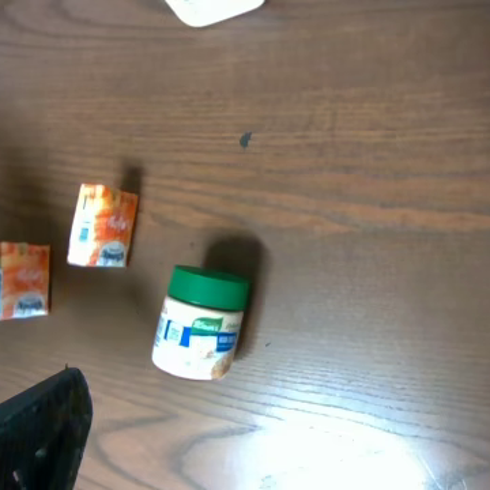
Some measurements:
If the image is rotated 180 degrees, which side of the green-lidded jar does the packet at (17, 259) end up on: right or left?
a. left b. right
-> b. right
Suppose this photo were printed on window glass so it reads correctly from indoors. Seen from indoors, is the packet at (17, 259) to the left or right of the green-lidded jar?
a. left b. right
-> a. left
